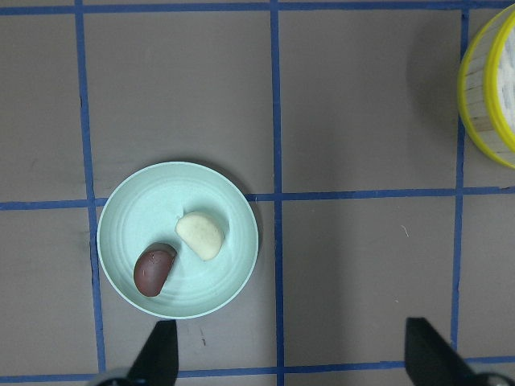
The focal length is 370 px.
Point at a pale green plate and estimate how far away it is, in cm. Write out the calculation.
Pixel: (145, 218)
Edges: (97, 240), (257, 240)
Size in the image = 257 - 97 = 160 px
Actual size ≈ 19.9 cm
Depth = focal length × actual size / size in the image = 370 × 19.9 / 160 = 46.0 cm
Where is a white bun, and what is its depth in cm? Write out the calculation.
Pixel: (199, 235)
Edges: (184, 215), (218, 252)
Size in the image = √((218 - 184)² + (252 - 215)²) = 50 px
Actual size ≈ 6.2 cm
Depth = focal length × actual size / size in the image = 370 × 6.2 / 50 = 45.9 cm
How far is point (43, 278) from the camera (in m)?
0.490
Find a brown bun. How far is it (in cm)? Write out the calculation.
Pixel: (154, 271)
Edges: (141, 293), (163, 244)
Size in the image = √((163 - 141)² + (293 - 244)²) = 54 px
Actual size ≈ 6.4 cm
Depth = focal length × actual size / size in the image = 370 × 6.4 / 54 = 43.9 cm
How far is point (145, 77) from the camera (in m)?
0.469
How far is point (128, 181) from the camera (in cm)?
45.6
